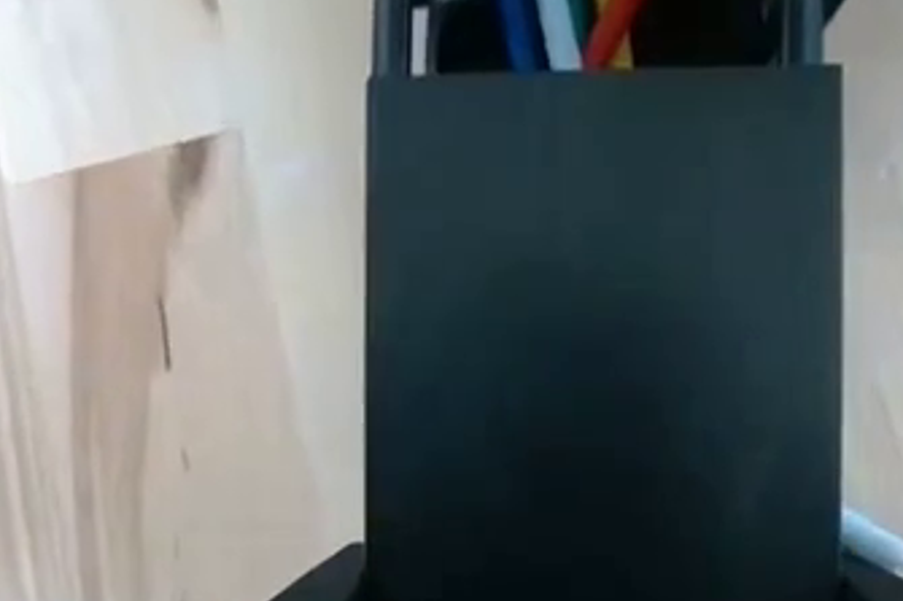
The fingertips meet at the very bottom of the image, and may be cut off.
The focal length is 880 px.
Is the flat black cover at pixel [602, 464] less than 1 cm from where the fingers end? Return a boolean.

False

